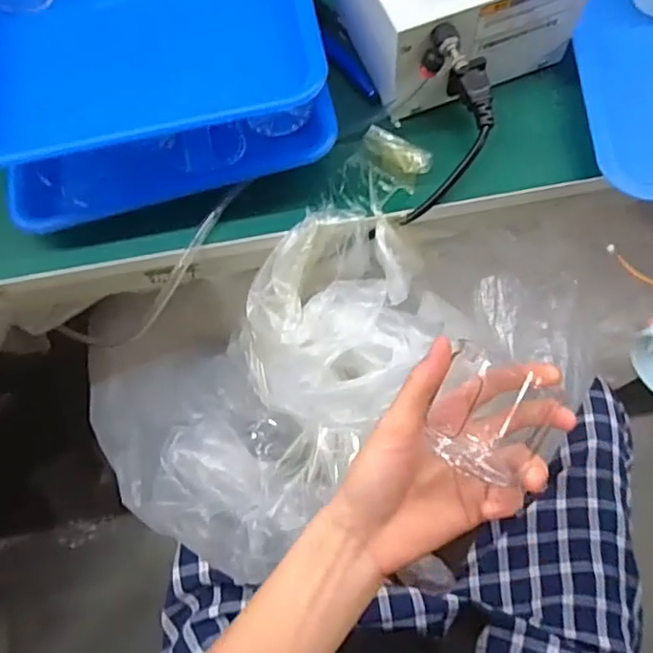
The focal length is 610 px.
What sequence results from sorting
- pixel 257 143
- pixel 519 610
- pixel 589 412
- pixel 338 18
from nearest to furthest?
1. pixel 257 143
2. pixel 338 18
3. pixel 519 610
4. pixel 589 412

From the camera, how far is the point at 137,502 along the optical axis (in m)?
0.528

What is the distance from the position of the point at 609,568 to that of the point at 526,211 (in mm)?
339

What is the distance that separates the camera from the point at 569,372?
1.903 feet

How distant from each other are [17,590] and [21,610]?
0.107ft

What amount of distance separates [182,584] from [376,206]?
36.9cm

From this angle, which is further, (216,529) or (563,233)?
(563,233)

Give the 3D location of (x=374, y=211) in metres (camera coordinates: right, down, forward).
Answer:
(0.037, -0.089, 0.463)

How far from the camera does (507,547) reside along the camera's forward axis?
0.595m

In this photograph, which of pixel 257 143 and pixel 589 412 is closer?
pixel 257 143

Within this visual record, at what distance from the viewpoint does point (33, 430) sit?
1175 millimetres

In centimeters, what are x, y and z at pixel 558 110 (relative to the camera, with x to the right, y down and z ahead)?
(19.0, -17.6, 47.8)

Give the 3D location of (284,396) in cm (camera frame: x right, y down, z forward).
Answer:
(-3.3, 5.5, 49.7)

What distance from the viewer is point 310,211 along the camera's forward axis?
1.544 feet

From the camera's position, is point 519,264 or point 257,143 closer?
point 257,143

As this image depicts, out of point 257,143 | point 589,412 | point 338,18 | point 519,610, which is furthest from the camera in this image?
point 589,412

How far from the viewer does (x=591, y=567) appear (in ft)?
1.817

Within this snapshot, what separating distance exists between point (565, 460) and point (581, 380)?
82mm

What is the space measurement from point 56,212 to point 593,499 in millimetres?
537

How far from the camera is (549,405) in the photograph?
308 mm

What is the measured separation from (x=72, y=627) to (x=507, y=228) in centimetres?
99.6

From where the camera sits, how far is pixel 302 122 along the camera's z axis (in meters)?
0.457

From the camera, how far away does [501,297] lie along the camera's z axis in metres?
0.565
